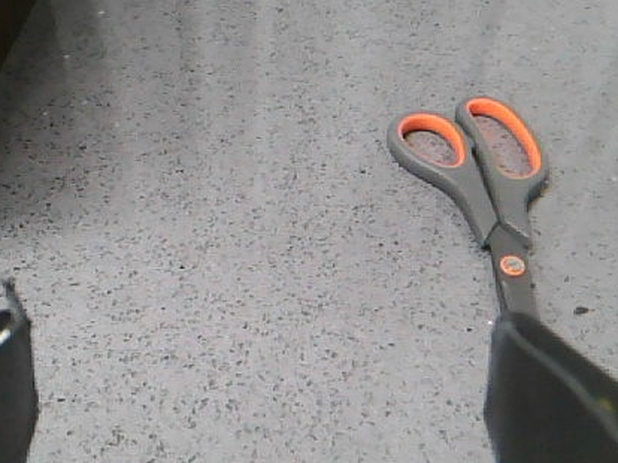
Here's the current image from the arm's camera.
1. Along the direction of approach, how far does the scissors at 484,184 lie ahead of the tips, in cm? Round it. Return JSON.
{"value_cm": 24}
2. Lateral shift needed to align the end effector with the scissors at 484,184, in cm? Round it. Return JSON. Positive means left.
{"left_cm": -11}
